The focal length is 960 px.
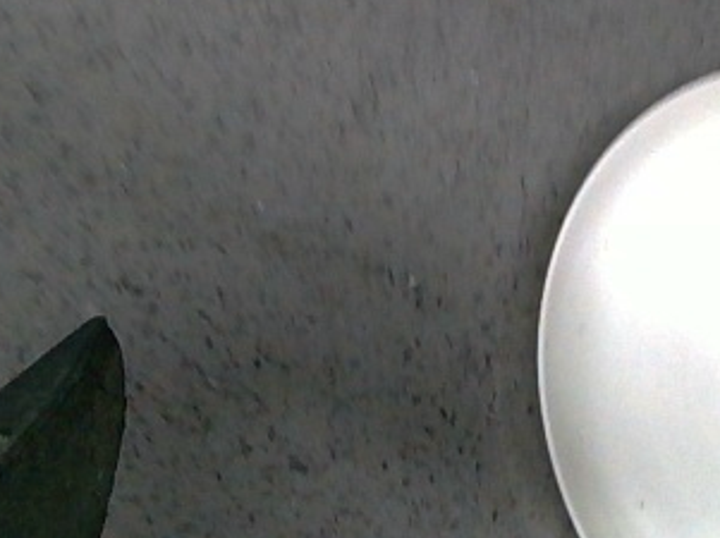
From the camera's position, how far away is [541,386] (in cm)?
24.9

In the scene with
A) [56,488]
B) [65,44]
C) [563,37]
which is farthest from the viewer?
[563,37]

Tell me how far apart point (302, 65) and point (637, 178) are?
106 millimetres

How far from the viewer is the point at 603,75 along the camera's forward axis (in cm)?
29.4

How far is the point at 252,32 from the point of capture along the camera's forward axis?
0.282 metres

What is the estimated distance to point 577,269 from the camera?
0.270m

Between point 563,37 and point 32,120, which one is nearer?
point 32,120

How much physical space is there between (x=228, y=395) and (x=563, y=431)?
8.8 cm

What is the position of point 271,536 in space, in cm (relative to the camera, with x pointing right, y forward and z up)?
(-2.2, 25.0, -6.7)

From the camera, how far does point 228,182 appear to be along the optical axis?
0.887 feet

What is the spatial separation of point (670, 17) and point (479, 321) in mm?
123

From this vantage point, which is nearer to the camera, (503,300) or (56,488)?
(56,488)

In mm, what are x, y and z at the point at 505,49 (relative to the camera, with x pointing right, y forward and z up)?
(46, 292, 69)

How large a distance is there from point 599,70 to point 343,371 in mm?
125

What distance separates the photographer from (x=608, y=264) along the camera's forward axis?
276mm

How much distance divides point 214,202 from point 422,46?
8.0 cm

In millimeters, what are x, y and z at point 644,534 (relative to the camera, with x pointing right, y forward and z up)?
(76, 258, -71)

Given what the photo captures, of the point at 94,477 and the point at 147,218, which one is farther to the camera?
the point at 147,218

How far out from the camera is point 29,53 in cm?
27.2

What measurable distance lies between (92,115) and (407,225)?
0.309 ft

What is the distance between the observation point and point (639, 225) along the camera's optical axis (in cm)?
28.1

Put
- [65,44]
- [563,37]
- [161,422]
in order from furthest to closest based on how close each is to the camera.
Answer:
[563,37]
[65,44]
[161,422]

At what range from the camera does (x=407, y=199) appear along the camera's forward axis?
27.6 cm
